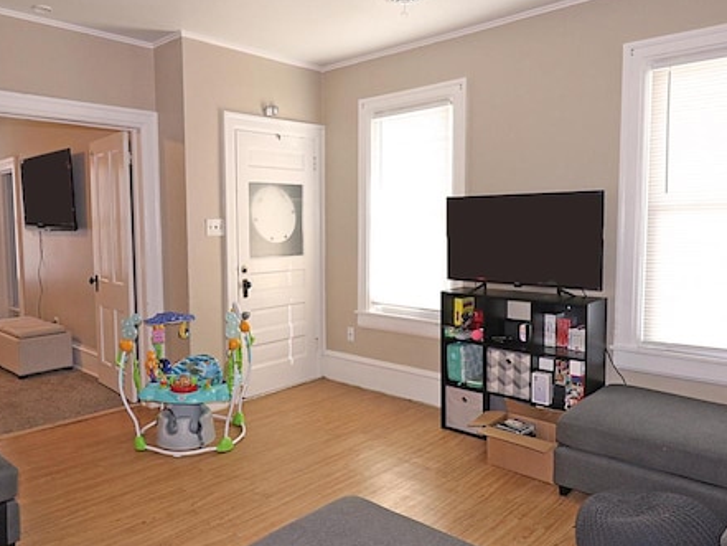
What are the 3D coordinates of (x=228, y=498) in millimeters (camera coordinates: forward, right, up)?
(3056, -704, -1169)

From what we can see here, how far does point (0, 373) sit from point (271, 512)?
381cm

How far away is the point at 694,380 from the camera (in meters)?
3.47

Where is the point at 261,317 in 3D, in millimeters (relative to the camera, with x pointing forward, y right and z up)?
(4763, -830, -358)

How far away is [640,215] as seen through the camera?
11.7 feet

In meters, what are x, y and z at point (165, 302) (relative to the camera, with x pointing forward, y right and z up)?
(4.43, -1.51, -0.23)

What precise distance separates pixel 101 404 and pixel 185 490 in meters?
1.78

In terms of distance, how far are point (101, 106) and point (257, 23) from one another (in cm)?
124

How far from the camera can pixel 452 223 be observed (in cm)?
408

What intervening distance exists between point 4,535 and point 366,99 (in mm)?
3796

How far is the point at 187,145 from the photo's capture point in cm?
413

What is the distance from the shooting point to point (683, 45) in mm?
3382

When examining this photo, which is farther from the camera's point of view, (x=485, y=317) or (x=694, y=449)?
(x=485, y=317)

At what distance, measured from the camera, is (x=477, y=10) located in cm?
387

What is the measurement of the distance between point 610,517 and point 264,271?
120 inches

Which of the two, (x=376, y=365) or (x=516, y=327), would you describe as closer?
(x=516, y=327)

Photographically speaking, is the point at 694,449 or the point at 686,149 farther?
the point at 686,149

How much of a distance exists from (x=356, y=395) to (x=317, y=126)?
2.28 m

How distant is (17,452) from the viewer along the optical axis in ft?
11.7

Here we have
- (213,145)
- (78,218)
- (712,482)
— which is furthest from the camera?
(78,218)

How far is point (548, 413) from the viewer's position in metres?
3.76

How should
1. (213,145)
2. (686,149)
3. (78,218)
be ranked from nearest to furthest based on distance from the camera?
(686,149)
(213,145)
(78,218)

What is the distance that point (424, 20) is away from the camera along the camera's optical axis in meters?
4.00
